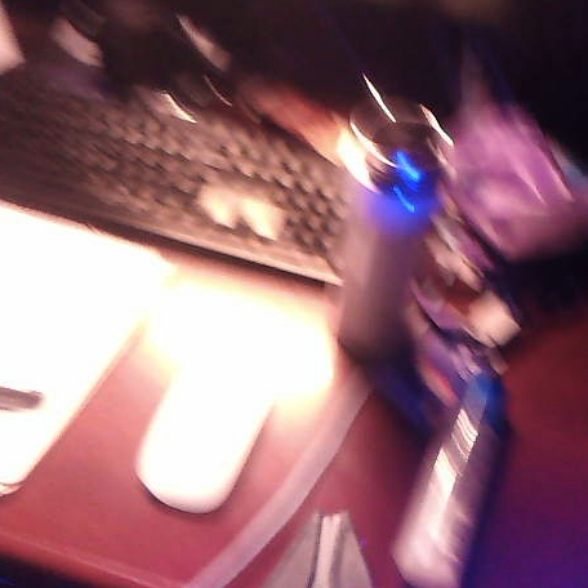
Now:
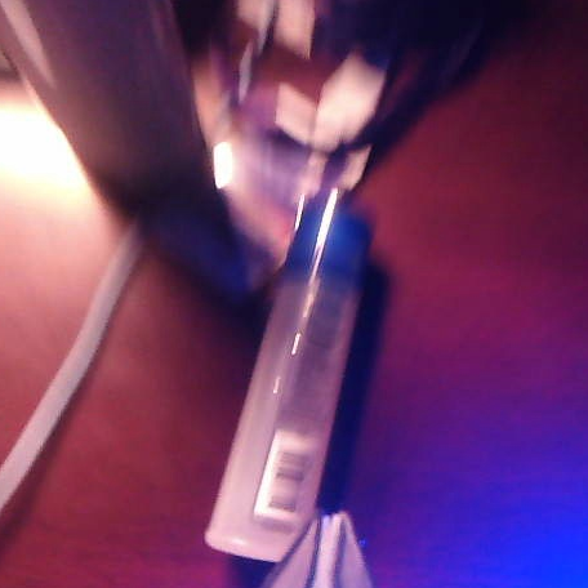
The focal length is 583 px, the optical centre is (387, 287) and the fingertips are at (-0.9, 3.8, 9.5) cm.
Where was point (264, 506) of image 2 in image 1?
[446, 550]
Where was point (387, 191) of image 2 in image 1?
[522, 381]
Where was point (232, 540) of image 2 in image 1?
[426, 567]
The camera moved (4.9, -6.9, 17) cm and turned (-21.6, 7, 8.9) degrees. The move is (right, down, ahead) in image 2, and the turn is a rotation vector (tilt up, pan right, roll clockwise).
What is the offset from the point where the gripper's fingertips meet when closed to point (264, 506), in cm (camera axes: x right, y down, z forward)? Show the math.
Same point in image 1: (446, 550)
Lens distortion: small
With the camera's turn undone = (446, 550) rotated by (21.6, -7, -8.9) degrees = (392, 308)
Parallax in y = 308 - 506 = -198 px
Pixels from centre = 308 - 287 = 21 px
Depth = (focal length * move down - pixels from centre * move ahead) / parallax = (583 * (-6.9) - 21 * 17) / (-198) = (-4022.7 - 357) / (-198) = -4379.7 / (-198) = 22.1 cm
Right of the camera = (x - centre x) * depth / focal length = (264 - 387) * 22.1 / 583 = -4.7 cm
Down from the camera = (y - centre y) * depth / focal length = (506 - 287) * 22.1 / 583 = 8.3 cm
From the fingertips = (right, down, depth) - fingertips = (-4.7, 8.3, 22.1) - (-0.9, 3.8, 9.5) = (-3.8, 4.5, 12.6) cm
Would the fingertips close on that exact spot? no
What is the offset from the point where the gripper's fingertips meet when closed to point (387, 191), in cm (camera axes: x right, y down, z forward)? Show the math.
Same point in image 1: (522, 381)
Lens distortion: small
With the camera's turn undone = (522, 381) rotated by (21.6, -7, -8.9) degrees = (445, 143)
Parallax in x = 445 - 387 = 58 px
Pixels from centre = 445 - 387 = 58 px
Depth = (focal length * move right - pixels from centre * move ahead) / parallax = (583 * 4.9 - 58 * 17) / 58 = (2856.7 - 986) / 58 = 1870.7 / 58 = 32.3 cm
Right of the camera = (x - centre x) * depth / focal length = (387 - 387) * 32.3 / 583 = 0.0 cm
Down from the camera = (y - centre y) * depth / focal length = (191 - 287) * 32.3 / 583 = -5.3 cm
From the fingertips = (right, down, depth) - fingertips = (0.0, -5.3, 32.3) - (-0.9, 3.8, 9.5) = (0.9, -9.1, 22.8) cm
Would the fingertips close on that exact spot? no
